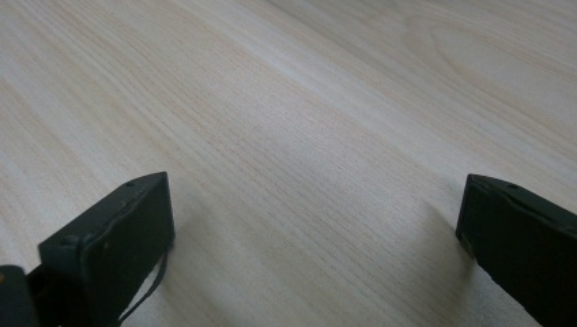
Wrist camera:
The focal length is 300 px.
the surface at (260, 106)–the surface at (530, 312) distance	102 millimeters
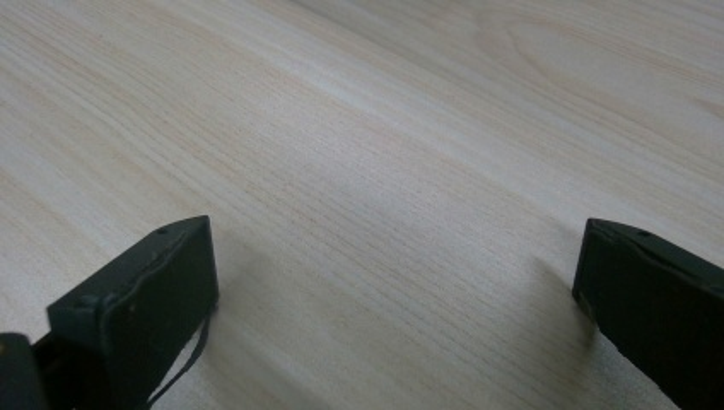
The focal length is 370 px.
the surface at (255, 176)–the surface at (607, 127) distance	115 millimeters
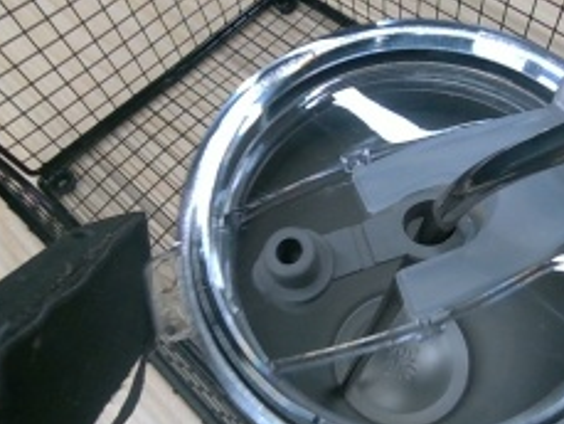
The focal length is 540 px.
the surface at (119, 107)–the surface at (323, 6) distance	144 millimeters
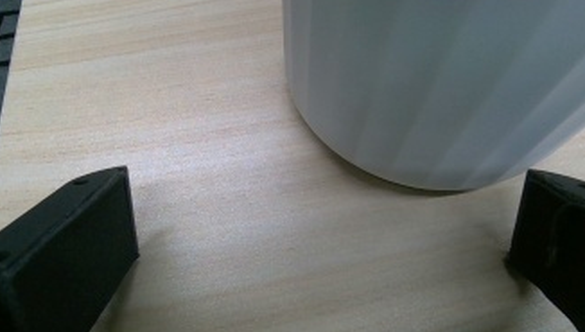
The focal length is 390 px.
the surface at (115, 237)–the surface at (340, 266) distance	53 millimeters
